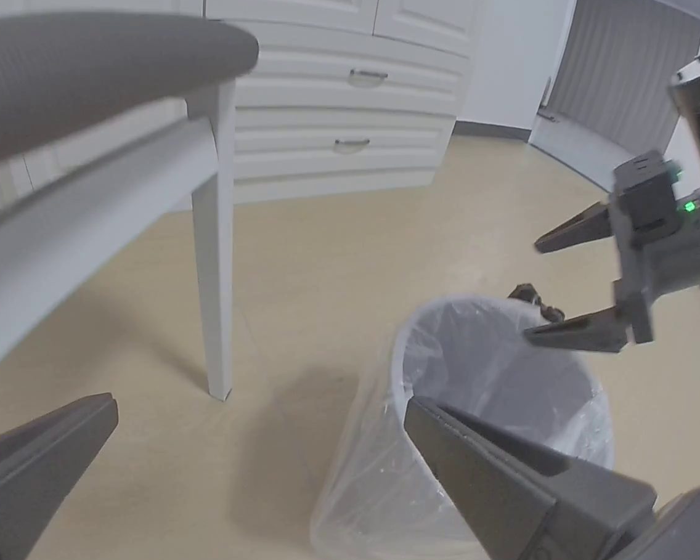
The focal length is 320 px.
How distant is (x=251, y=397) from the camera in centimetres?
43.6

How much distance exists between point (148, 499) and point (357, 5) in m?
0.96

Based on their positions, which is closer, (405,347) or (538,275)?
(405,347)

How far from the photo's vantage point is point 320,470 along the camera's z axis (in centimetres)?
39.0

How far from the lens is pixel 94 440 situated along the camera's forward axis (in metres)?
0.07

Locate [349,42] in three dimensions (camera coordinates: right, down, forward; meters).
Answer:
(0.029, -0.530, 0.620)

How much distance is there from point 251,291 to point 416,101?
0.69 m

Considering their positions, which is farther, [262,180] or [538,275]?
[538,275]

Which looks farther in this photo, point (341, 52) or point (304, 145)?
point (304, 145)

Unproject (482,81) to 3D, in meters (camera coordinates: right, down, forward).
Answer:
(0.839, -1.111, 1.666)

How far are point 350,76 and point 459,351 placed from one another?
658 millimetres

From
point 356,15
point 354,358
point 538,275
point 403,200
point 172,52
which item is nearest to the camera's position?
point 172,52

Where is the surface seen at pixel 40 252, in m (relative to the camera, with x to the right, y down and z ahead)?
(-0.104, -0.007, 0.075)

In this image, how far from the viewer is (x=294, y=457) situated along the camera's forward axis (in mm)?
393

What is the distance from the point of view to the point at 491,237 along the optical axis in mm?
972

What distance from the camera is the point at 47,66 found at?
0.04m

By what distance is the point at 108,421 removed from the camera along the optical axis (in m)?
0.07

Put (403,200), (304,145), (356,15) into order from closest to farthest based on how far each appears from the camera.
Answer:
(356,15) → (304,145) → (403,200)

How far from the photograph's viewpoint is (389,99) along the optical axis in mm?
782

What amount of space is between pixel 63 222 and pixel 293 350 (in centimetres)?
45.3

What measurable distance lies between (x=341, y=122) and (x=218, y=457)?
763 millimetres

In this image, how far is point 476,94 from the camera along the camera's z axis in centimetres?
171.3

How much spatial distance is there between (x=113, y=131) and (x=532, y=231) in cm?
126.6
